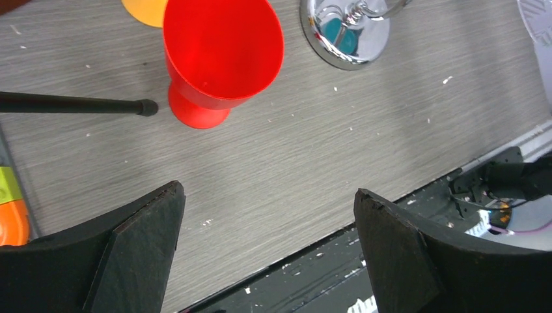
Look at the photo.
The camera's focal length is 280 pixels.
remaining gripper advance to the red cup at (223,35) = 5.9 inches
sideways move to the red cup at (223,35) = Left: 1.6 inches
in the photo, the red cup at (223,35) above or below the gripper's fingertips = Above
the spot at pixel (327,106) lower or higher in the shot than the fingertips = Higher
